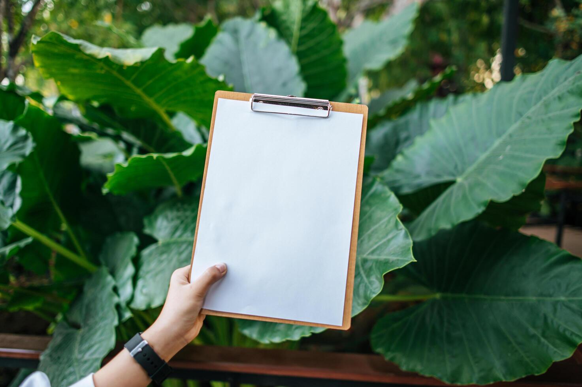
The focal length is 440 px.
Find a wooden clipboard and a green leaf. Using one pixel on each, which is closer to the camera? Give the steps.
Wooden clipboard: at (354, 221), depth ≈ 61.1 cm
Green leaf: at (125, 77), depth ≈ 87.8 cm
Comparison: 61.1 < 87.8
Closer: wooden clipboard
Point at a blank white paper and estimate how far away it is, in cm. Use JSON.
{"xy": [279, 212], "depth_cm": 62.4}
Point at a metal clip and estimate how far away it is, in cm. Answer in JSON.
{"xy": [290, 105], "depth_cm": 63.0}
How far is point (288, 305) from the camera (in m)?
0.613
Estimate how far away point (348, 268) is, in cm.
60.9
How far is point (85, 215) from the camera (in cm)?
116.0
